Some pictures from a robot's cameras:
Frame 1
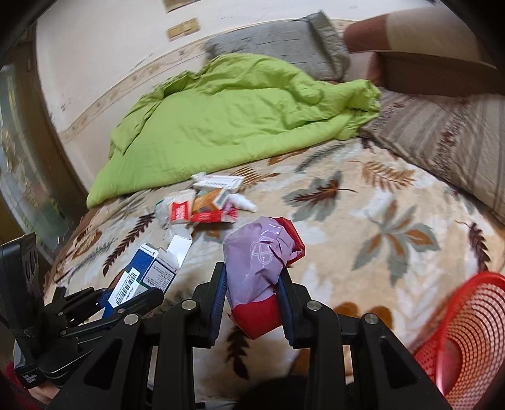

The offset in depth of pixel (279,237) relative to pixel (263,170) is -15.8 inches.
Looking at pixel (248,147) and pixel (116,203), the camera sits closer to pixel (248,147).
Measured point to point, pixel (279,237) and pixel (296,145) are 20.1 inches apart.
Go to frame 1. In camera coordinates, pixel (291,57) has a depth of 24.6 inches.
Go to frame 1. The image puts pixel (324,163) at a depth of 18.2 inches.
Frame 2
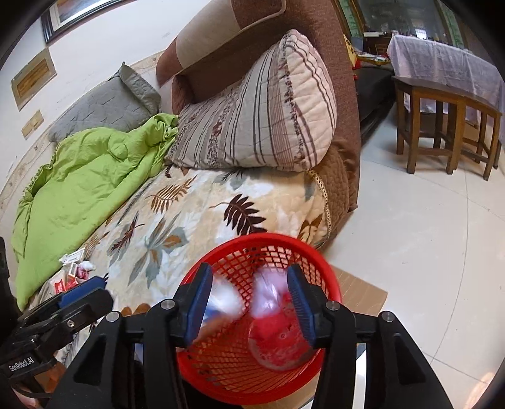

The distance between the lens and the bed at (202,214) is 14.3 inches.
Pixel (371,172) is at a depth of 33.7 inches.
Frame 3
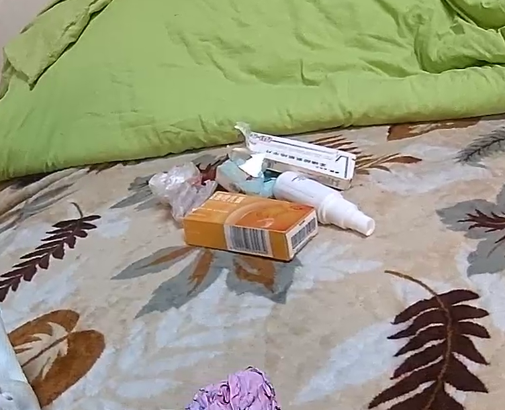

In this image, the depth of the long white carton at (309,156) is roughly 15.5 inches.
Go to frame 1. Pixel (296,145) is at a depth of 21.9 inches.
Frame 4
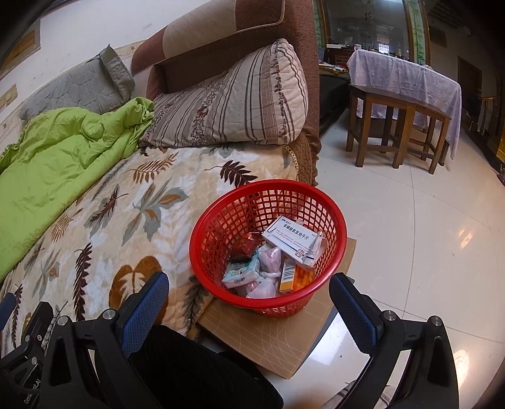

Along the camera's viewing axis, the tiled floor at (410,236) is 25.6 inches out.
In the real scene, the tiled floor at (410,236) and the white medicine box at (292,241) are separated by 29.8 inches, point to point.
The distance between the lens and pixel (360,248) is 26.8 inches.
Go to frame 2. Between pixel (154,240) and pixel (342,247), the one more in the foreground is pixel (154,240).
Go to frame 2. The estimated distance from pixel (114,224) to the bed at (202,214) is 15.7 inches.
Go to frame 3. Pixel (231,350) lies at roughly 8.9 inches from the camera.
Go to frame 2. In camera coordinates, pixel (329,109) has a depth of 11.7 inches.
